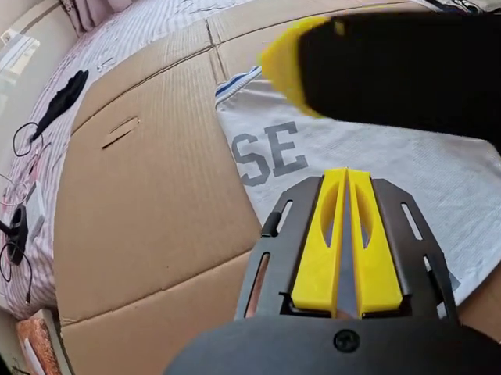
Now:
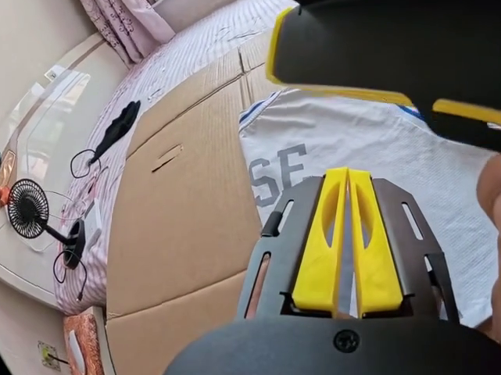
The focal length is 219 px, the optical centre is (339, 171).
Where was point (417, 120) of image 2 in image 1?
hidden
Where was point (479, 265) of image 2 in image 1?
[468, 237]
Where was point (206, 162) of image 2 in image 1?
[172, 138]
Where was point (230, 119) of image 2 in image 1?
[200, 92]
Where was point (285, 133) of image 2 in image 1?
[272, 110]
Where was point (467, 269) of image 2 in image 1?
[458, 243]
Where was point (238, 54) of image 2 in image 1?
[206, 26]
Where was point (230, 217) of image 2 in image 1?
[208, 199]
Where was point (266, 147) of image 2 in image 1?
[251, 122]
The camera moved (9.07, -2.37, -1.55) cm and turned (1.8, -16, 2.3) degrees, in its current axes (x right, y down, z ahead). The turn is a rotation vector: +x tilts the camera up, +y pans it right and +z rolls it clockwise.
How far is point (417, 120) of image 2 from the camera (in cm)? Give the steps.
In image 1: hidden, so can't triangulate
Estimated depth ≈ 35.9 cm
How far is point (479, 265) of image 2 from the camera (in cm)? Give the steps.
In image 1: (468, 237)
Lens distortion: too large to triangulate
Estimated depth ≈ 24.3 cm
